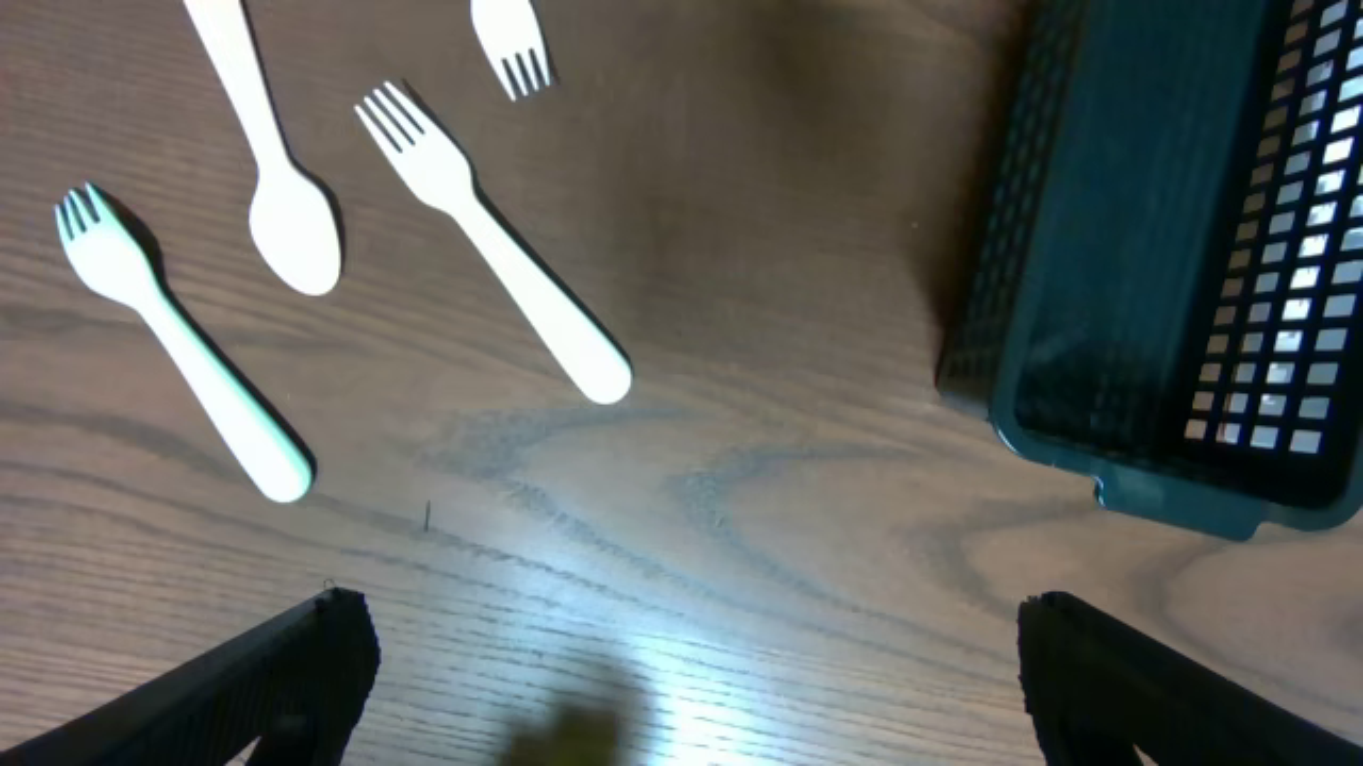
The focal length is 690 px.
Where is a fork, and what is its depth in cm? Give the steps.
Pixel: (429, 160)
Opposite edges: (371, 92), (621, 396)
Apparent size = sqrt((621 - 371)^2 + (396 - 92)^2) = 394 px
Real size ≈ 16.8 cm
Depth = focal length * real size / apparent size = 690 * 16.8 / 394 = 29.4 cm
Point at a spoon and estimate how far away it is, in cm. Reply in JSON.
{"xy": [294, 235], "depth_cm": 28.9}
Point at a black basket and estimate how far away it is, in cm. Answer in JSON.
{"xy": [1153, 354], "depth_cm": 30.2}
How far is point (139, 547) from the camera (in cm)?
29.1
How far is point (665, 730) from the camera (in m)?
0.300
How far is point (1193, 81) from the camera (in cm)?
30.3
